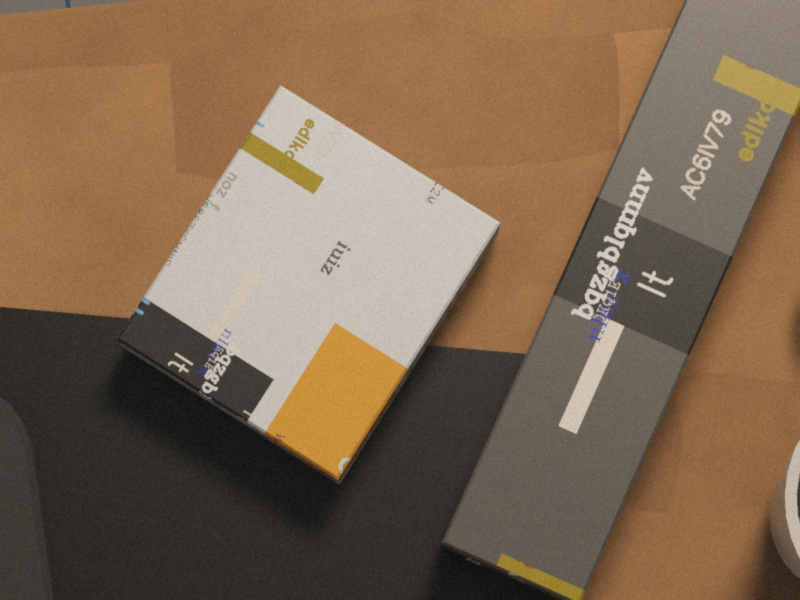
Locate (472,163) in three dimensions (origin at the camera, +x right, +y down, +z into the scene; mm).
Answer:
(22, -41, 880)

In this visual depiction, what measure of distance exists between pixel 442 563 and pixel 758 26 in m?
0.181

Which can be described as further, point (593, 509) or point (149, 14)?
point (149, 14)

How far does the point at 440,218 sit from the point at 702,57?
88 millimetres

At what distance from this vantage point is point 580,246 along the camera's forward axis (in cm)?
83.7

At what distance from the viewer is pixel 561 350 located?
833mm

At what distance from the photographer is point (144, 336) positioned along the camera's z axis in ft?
2.773

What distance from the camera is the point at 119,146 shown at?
2.891 feet

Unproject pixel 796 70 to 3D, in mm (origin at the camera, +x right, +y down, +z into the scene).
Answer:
(113, -65, 842)

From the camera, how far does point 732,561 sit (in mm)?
867

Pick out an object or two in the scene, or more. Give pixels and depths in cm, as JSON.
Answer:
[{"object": "box", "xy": [309, 284], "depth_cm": 84.7}]

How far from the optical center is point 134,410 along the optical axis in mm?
871

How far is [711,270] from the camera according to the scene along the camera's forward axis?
83.6 cm

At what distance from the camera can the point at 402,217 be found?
0.849 meters

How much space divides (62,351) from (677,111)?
194 millimetres

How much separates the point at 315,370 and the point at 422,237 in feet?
0.161
